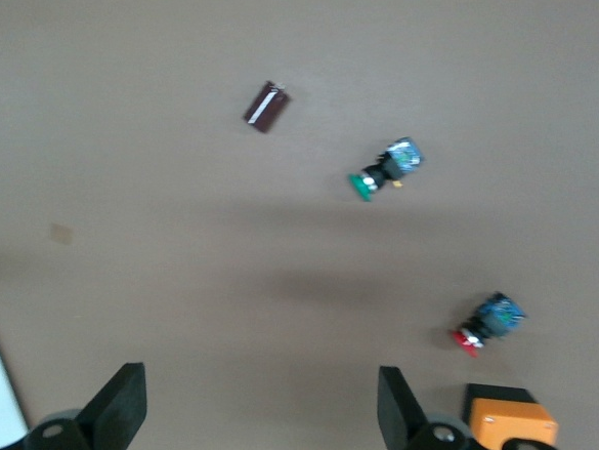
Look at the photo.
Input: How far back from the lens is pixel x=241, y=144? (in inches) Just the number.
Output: 18.6
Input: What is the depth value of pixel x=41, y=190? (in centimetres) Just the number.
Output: 50.5
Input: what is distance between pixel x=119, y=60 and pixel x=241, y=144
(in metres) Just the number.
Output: 0.176
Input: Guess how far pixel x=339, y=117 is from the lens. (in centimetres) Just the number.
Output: 45.7
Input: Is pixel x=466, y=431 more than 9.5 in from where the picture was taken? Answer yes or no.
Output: Yes.
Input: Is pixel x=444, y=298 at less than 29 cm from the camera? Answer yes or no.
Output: No.
